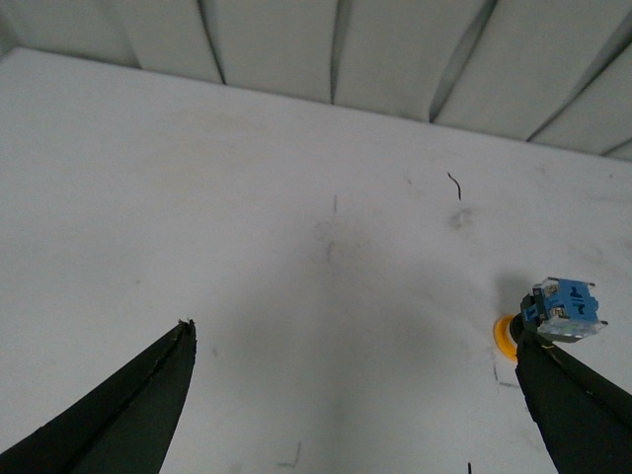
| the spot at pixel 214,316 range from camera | 0.301 m |
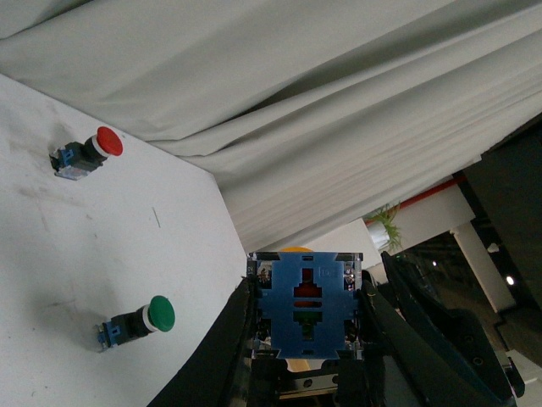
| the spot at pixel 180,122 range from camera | 0.591 m |
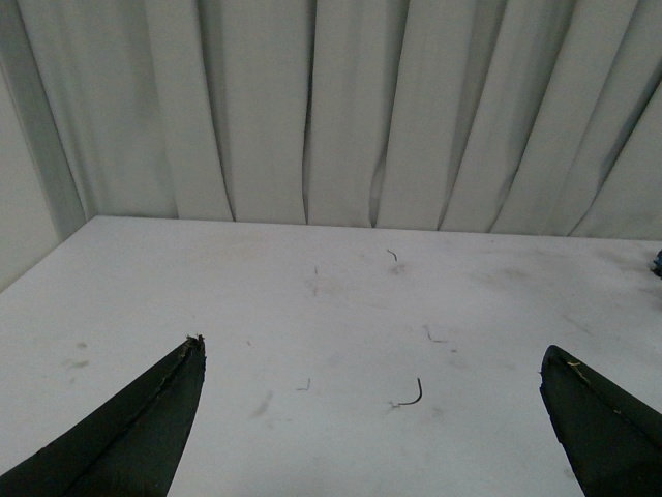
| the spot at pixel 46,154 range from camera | 0.594 m |
